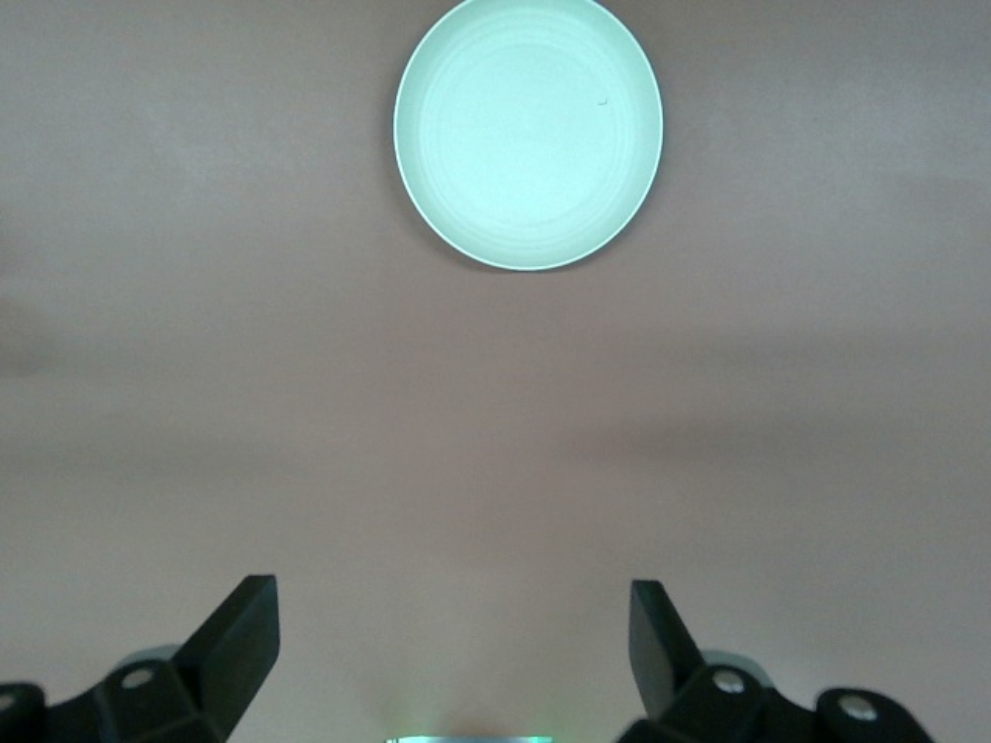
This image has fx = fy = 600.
Work out how far left or right the pale green plate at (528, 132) is from the claw.

Relative to the jaws, the side-to-side position of the pale green plate is 1.6 inches to the right.

camera image wise should i go up or down to be aiming at the pale green plate

In the gripper's camera frame, the direction toward the pale green plate is up.

